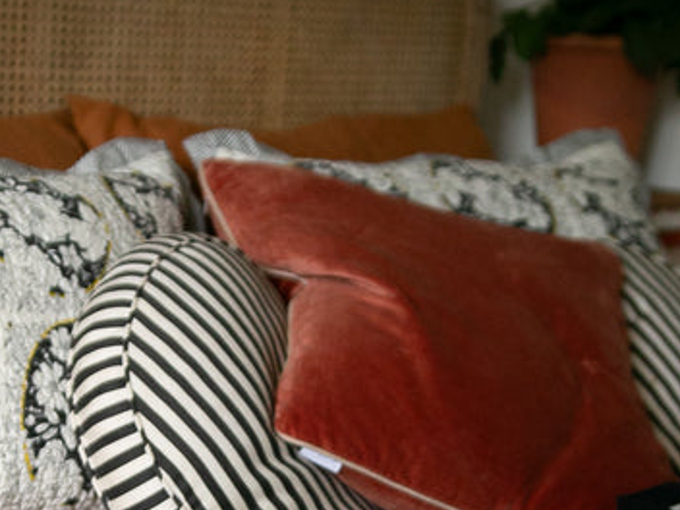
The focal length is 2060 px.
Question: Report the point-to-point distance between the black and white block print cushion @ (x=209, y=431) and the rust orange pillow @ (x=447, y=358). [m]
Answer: 0.27 meters.

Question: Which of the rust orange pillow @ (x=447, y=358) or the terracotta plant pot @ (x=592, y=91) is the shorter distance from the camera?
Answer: The rust orange pillow.

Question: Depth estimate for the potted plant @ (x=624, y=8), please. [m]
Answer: 3.16 meters.

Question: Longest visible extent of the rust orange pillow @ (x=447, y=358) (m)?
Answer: 0.55 meters.

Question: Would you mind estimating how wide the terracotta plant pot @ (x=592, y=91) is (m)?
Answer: 0.18 meters.

